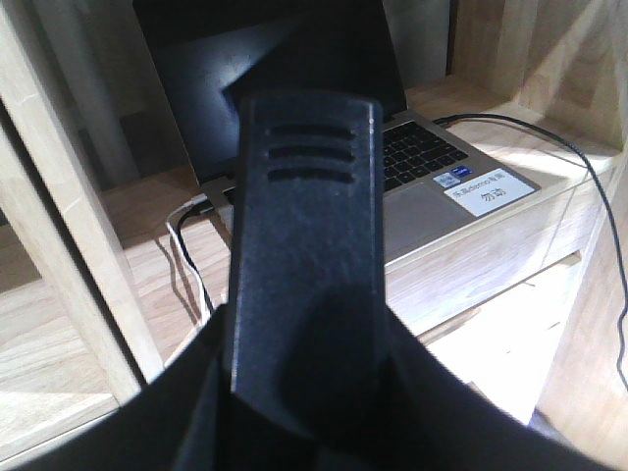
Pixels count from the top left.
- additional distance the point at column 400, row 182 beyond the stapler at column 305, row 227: 44.9 centimetres
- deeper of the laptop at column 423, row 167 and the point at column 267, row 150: the laptop at column 423, row 167
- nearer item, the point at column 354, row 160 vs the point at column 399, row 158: the point at column 354, row 160
